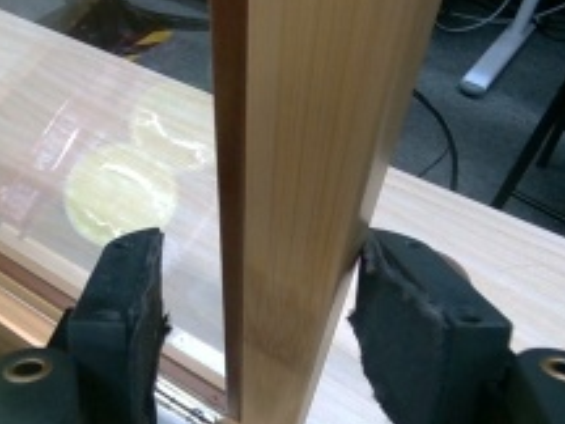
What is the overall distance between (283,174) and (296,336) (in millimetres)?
39

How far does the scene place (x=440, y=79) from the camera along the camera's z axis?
1.701 m

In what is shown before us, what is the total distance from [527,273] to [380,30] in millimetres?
357

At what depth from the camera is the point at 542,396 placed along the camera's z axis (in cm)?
6.4

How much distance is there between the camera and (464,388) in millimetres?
72

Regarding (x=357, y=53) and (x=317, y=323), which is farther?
(x=317, y=323)

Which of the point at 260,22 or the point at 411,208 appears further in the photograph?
the point at 411,208

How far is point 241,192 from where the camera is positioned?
7.9cm

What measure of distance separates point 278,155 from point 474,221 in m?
0.358

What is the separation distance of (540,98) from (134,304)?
1808mm

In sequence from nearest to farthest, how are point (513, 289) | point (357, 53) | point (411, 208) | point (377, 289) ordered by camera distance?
point (357, 53) < point (377, 289) < point (513, 289) < point (411, 208)

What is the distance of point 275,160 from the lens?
72 mm

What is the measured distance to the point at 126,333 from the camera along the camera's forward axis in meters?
0.067

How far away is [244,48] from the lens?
63 millimetres

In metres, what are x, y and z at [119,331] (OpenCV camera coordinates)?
(-0.020, 0.014, 0.067)

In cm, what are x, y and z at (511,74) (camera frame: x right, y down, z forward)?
(65.6, -39.8, 176.3)

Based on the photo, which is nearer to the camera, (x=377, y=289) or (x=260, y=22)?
(x=260, y=22)

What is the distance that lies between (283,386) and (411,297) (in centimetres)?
6.1

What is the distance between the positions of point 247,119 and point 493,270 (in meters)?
0.339

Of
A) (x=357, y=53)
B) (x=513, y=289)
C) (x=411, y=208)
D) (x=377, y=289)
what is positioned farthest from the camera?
(x=411, y=208)

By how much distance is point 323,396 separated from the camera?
0.300 metres

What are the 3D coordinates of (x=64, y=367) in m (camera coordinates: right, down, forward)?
(-0.026, 0.018, 0.064)

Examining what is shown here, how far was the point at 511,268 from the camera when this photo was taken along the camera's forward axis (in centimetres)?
38.1
